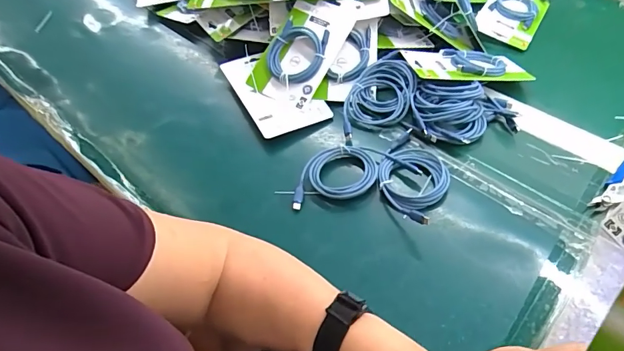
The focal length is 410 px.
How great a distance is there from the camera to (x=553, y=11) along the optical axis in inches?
27.65

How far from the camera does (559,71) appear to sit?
59.7 cm

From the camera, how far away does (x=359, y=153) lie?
50.9 centimetres

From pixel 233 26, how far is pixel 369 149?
30.9 cm

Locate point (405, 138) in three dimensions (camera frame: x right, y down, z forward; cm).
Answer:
(12.5, -4.9, 52.5)

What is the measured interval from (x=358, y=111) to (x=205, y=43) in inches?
12.68

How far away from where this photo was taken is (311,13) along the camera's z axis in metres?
0.60

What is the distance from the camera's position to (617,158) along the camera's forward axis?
457 millimetres

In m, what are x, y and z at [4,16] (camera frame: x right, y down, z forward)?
(-0.824, -0.434, 1.285)

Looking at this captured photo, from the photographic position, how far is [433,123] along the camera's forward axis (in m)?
0.51

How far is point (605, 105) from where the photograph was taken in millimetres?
532

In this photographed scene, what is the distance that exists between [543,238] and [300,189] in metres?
0.28

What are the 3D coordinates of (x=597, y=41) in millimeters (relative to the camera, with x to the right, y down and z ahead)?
(480, -227, 623)

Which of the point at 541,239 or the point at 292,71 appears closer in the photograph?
the point at 541,239

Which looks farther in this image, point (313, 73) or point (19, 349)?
point (313, 73)

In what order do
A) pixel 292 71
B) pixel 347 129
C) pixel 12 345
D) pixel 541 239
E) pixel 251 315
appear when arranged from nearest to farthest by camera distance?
1. pixel 12 345
2. pixel 251 315
3. pixel 541 239
4. pixel 347 129
5. pixel 292 71

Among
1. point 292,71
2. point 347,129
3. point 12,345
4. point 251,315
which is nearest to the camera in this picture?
point 12,345

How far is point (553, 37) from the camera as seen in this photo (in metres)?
0.64

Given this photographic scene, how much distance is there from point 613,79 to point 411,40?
31.6 cm

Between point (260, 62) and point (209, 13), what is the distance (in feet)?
0.49

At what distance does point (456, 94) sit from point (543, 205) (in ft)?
0.59

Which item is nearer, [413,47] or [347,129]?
[347,129]

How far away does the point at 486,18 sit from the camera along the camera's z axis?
0.68 m
